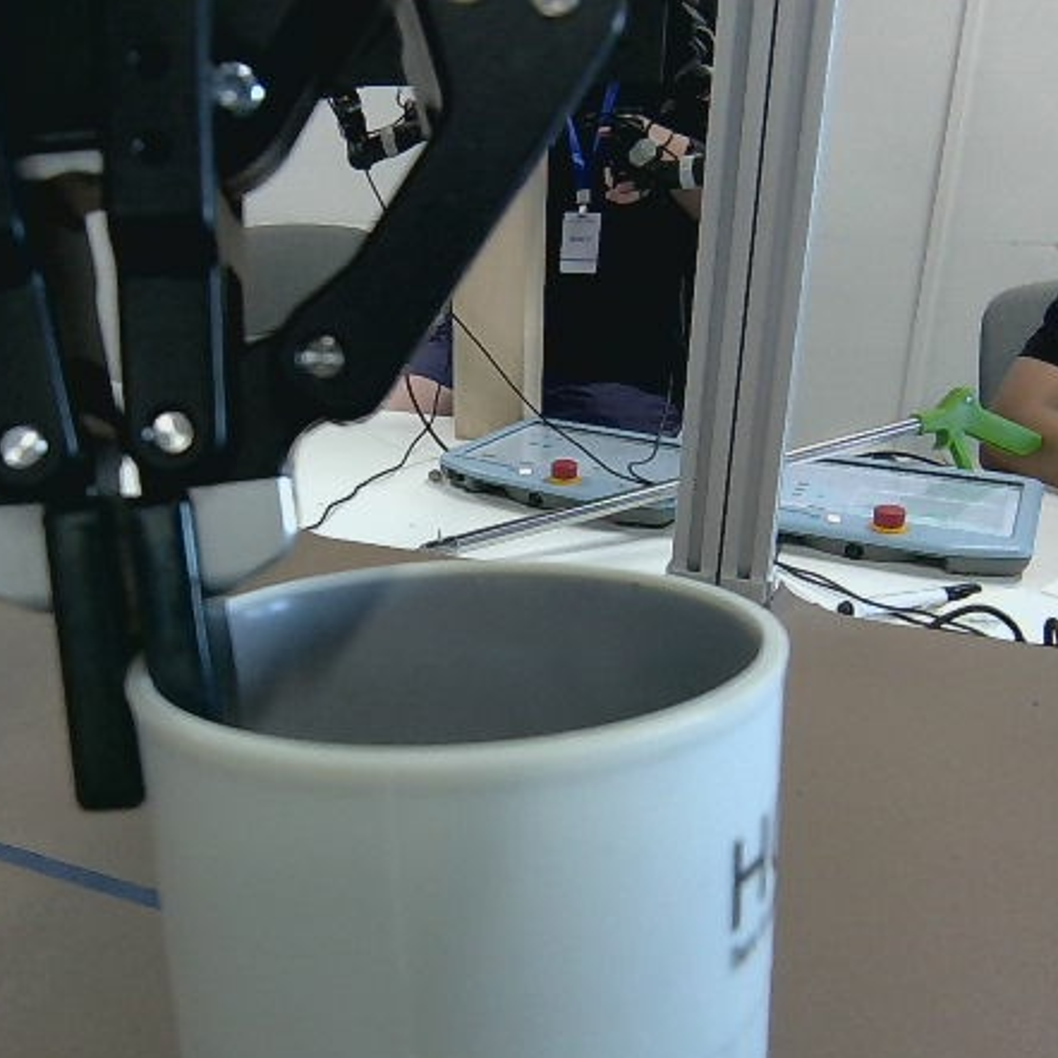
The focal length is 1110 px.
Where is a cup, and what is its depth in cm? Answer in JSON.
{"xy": [467, 841], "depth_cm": 11.3}
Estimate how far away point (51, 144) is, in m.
0.133
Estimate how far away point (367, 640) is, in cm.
19.0
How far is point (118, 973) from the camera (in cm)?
43.8
